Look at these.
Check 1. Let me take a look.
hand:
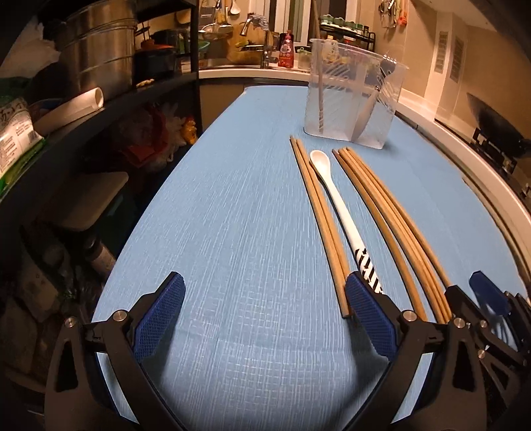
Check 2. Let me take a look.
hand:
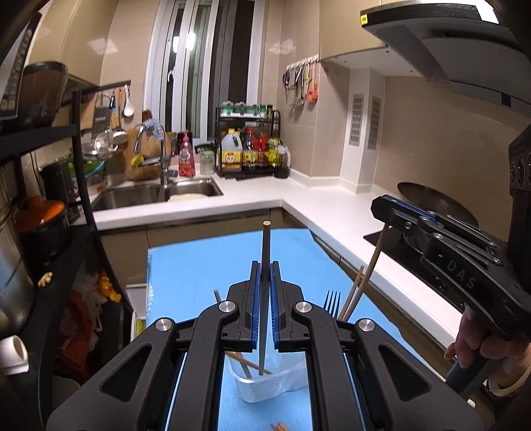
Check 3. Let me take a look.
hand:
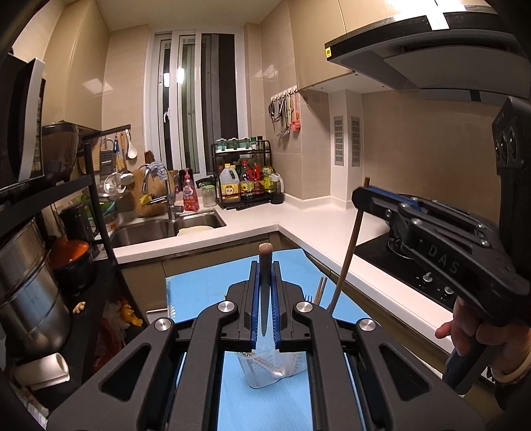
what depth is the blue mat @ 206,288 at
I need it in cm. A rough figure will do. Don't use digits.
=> Sixty-three centimetres
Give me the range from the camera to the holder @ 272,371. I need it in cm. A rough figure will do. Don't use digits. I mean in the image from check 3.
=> Thirty-one centimetres
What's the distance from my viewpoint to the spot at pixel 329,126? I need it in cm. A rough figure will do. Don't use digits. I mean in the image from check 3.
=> One hundred ten centimetres
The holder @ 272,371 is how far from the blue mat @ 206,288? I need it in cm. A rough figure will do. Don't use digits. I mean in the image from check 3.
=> Thirty-nine centimetres
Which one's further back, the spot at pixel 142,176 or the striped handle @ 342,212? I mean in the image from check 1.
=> The spot at pixel 142,176
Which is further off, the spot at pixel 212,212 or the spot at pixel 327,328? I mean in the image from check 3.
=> The spot at pixel 212,212
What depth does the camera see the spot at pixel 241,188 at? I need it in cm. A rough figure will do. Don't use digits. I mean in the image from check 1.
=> Nineteen centimetres
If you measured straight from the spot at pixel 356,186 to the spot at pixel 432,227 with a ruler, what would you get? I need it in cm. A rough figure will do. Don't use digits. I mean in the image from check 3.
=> One hundred seventeen centimetres
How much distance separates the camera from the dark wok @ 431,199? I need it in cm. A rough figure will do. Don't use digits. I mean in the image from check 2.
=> Sixty centimetres
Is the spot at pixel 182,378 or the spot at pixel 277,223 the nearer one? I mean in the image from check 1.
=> The spot at pixel 182,378
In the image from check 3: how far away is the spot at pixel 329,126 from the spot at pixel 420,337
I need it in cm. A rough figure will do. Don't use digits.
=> One hundred fourteen centimetres
